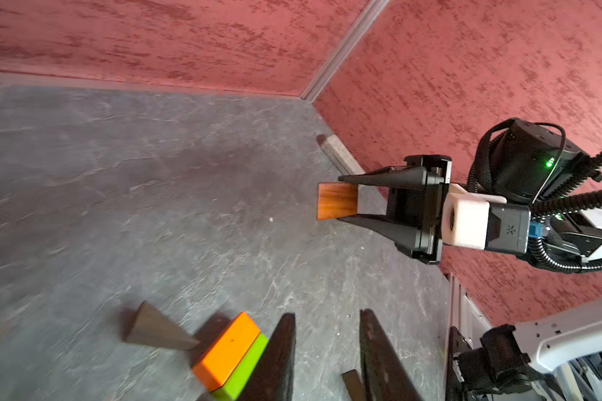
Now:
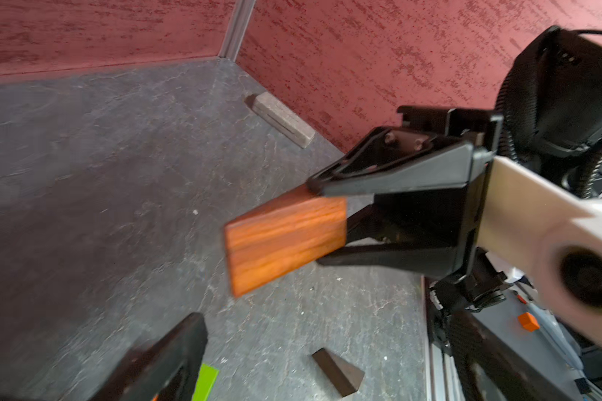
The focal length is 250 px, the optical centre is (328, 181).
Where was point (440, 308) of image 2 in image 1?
[461, 380]
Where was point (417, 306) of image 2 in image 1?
[438, 370]
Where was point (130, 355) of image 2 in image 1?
[216, 315]
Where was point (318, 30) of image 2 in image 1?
[389, 95]
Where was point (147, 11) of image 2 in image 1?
[267, 58]
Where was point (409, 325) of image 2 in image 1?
[428, 385]
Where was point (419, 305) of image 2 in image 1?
[440, 370]
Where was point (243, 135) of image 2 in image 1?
[311, 166]
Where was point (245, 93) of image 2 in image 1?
[317, 131]
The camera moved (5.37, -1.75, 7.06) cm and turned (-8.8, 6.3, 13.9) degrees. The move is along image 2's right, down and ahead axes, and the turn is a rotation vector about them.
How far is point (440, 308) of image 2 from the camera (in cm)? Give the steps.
Match in image 1: (461, 380)
Lens distortion: small, but non-square pixels can throw off triangulation
Depth ≈ 50.0 cm
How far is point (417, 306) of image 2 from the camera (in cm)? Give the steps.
Match in image 1: (438, 370)
Lens distortion: small, but non-square pixels can throw off triangulation
Depth ≈ 49.7 cm
